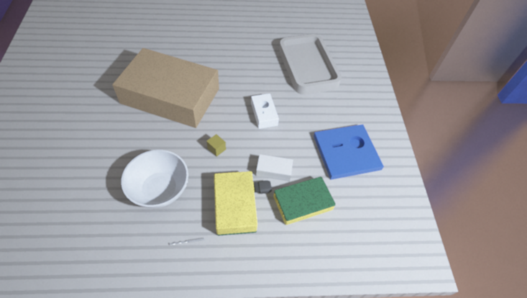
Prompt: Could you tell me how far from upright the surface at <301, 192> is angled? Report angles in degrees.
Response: 90 deg.

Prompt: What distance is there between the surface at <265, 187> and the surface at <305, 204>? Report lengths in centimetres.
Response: 8 cm.

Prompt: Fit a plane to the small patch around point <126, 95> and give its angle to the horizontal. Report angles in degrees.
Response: 90 deg.

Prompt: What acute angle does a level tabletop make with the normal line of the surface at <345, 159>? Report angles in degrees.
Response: 90 deg.

